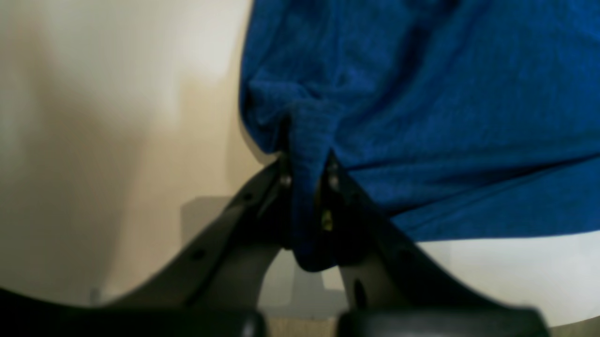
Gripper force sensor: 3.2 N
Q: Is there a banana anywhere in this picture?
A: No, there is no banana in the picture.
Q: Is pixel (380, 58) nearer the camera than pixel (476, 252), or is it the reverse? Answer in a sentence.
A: The closer one is pixel (380, 58).
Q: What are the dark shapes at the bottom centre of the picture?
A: The gripper's fingers.
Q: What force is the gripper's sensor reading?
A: 3.2 N
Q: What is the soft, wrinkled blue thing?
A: It is a piece of blue cloth.
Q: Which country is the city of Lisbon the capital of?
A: Portugal
